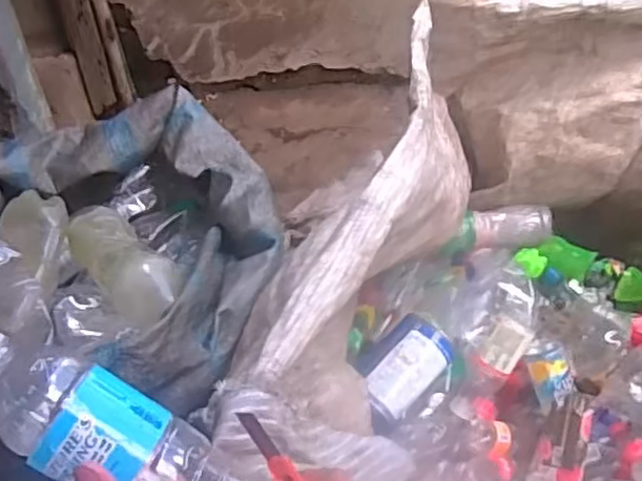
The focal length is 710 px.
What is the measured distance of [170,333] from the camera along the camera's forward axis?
65.9cm

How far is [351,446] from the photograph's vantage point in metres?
0.736

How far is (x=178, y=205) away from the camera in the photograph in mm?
1120

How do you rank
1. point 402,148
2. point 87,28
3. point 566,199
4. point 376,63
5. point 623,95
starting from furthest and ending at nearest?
point 376,63
point 87,28
point 566,199
point 623,95
point 402,148

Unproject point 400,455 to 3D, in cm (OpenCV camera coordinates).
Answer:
(8.4, 22.8, 75.8)

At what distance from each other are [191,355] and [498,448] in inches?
24.86

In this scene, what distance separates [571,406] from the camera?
1.089 meters

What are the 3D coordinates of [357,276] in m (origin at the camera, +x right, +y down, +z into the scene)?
(0.038, 0.038, 0.747)

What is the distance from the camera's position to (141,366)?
0.635m

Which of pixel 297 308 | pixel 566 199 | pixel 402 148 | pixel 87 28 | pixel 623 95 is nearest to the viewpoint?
pixel 297 308

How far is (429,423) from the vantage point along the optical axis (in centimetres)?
107.8

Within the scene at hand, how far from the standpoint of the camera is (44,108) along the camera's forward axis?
139.1cm

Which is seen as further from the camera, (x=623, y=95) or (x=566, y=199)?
(x=566, y=199)

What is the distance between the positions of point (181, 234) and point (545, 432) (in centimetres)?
63.2

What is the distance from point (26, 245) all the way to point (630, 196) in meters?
1.031

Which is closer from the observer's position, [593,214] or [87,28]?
[593,214]

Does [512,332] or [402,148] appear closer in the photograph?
[402,148]

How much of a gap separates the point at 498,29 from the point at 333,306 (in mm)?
777

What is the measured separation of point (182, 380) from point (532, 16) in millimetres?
921

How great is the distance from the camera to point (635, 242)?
1.390m

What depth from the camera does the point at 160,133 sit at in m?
1.072

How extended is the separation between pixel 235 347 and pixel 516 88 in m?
0.846

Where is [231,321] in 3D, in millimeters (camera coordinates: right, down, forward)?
(-97, 89, 760)
